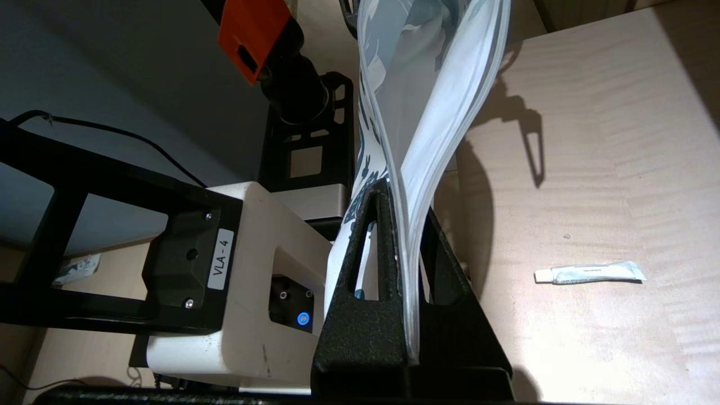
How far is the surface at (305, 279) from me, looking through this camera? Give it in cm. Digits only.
39.9

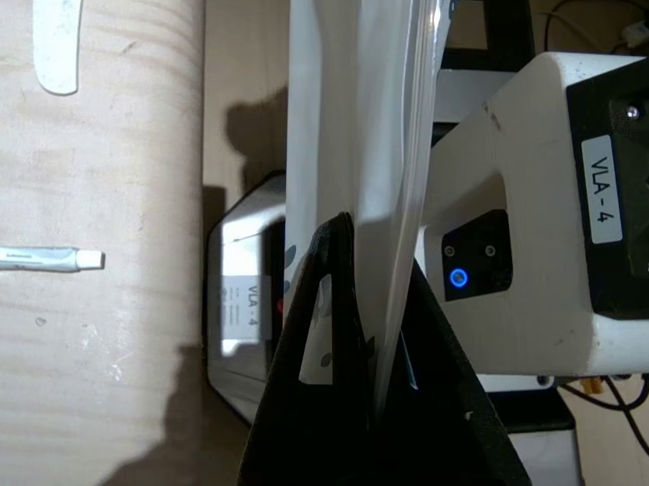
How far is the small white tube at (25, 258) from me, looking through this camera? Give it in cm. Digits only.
26.1

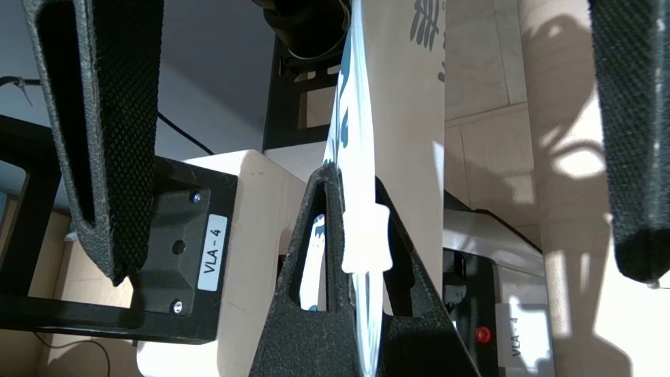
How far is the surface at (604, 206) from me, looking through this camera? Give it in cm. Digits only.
28.0

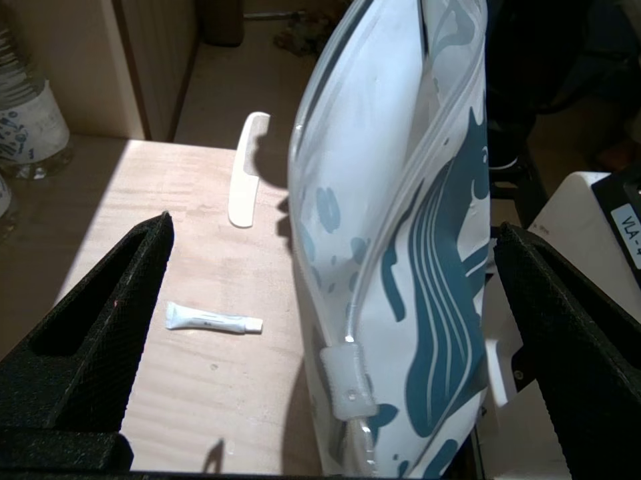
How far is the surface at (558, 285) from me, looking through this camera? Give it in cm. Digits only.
9.7

